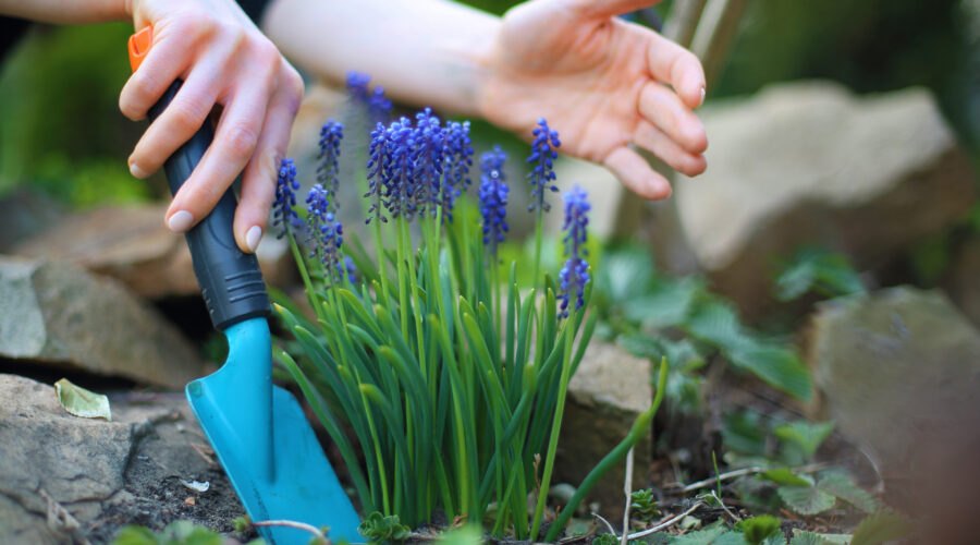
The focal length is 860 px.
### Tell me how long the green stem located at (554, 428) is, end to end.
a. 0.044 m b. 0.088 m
b.

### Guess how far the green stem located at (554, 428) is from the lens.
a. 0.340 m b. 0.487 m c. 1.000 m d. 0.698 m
a.

